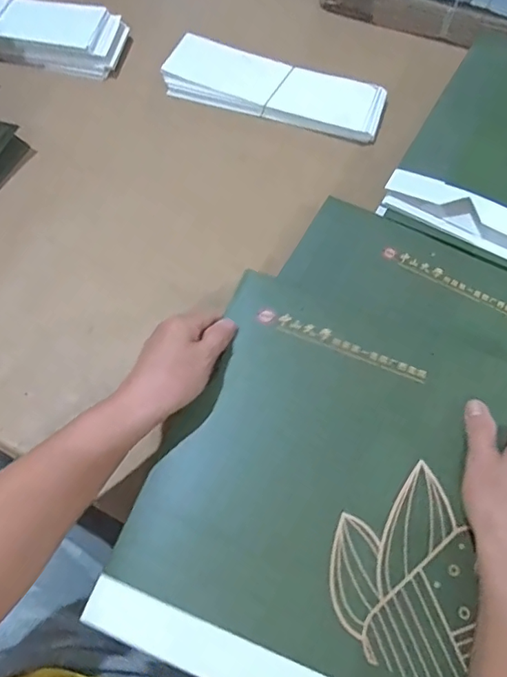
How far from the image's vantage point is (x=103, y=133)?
0.70m

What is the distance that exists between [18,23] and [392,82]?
0.54 meters

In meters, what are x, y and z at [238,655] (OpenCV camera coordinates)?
(-0.011, 0.231, 0.376)

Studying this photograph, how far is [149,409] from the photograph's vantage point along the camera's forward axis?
391mm

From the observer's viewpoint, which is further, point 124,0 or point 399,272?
point 124,0

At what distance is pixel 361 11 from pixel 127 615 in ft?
2.79

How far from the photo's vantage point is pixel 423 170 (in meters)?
0.59

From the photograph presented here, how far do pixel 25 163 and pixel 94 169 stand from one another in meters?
0.08

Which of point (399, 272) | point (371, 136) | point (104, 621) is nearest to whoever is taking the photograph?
point (104, 621)

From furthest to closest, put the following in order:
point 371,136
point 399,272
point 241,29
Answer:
point 241,29 → point 371,136 → point 399,272

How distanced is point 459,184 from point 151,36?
1.673 ft

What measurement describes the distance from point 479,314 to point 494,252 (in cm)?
8.3

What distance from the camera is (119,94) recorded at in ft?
2.36

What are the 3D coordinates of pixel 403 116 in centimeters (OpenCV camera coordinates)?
(21.0, -31.1, 72.4)

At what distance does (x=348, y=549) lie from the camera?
0.39 m

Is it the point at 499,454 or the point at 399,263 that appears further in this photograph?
the point at 399,263

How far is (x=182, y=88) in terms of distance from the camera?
0.70 metres

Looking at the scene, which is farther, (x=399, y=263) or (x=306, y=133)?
(x=306, y=133)

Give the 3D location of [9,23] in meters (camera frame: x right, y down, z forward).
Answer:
(-0.339, -0.437, 0.717)

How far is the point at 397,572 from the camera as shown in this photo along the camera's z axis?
38.7cm

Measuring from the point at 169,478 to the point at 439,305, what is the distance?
327mm

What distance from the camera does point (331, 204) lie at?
60.3 centimetres

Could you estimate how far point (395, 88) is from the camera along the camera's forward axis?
2.458 ft
